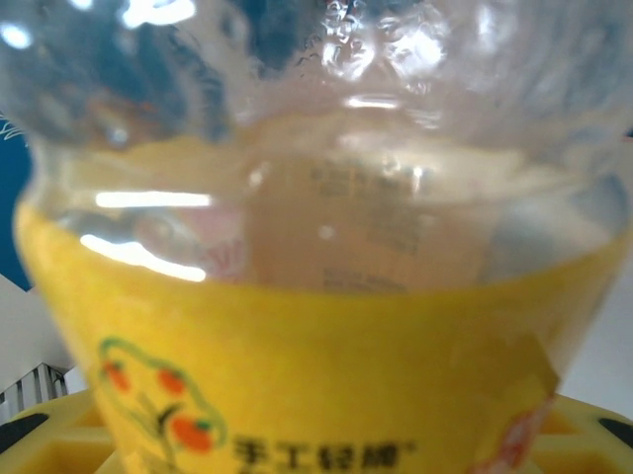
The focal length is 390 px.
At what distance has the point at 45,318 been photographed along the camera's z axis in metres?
0.643

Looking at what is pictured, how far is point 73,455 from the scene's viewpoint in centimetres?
6.0

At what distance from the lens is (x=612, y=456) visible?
54 millimetres

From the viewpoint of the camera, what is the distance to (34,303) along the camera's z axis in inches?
24.48

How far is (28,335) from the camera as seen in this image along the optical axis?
639 millimetres

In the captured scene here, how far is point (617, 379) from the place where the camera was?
1.240 feet

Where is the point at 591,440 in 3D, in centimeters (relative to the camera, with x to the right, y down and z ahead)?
(4.1, 3.1, 5.8)

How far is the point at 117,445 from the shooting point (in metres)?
0.058

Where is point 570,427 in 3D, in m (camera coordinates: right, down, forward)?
(0.041, 0.030, 0.061)

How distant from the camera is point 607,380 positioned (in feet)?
1.246

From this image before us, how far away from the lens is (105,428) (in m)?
0.062

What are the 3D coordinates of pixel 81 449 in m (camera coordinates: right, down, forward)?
(-0.036, 0.033, 0.060)
